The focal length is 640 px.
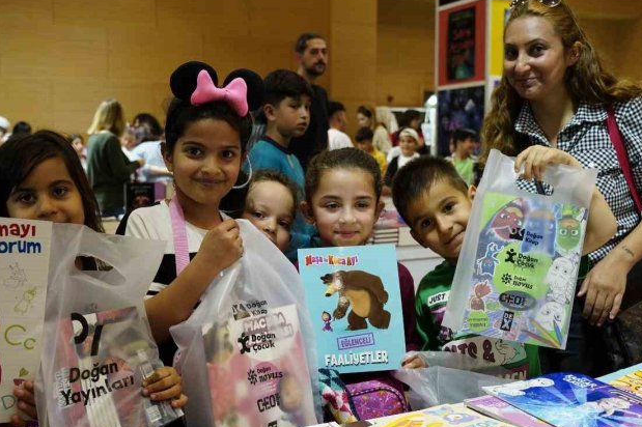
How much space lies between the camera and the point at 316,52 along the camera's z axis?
3.95 meters

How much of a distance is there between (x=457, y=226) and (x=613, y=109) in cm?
53

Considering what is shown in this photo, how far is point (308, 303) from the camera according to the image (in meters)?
1.41

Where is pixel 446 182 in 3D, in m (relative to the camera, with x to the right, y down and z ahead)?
(0.33, -0.08, 1.72)

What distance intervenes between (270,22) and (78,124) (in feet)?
9.91

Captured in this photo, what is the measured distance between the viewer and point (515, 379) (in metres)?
1.53

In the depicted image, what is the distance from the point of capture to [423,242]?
1770mm

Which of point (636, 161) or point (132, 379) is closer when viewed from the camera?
point (132, 379)

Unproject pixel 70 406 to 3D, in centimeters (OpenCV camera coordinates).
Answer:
(-41, 32, 104)

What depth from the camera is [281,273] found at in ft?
4.31

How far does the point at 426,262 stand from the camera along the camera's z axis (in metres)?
3.51

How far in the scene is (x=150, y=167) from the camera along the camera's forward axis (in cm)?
557

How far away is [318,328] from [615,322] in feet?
2.50

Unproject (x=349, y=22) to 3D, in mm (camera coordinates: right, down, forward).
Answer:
(398, -2754, 9347)

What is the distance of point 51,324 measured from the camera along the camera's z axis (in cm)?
106

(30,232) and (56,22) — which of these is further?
(56,22)

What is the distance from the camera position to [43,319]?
1052mm

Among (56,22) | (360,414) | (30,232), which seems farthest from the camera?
(56,22)

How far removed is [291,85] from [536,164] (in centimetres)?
170

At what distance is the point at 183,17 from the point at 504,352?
8.02m

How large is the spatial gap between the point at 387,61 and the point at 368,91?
2.51m

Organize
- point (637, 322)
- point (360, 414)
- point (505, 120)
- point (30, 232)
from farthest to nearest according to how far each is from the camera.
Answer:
1. point (505, 120)
2. point (637, 322)
3. point (360, 414)
4. point (30, 232)

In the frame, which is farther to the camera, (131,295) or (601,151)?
(601,151)
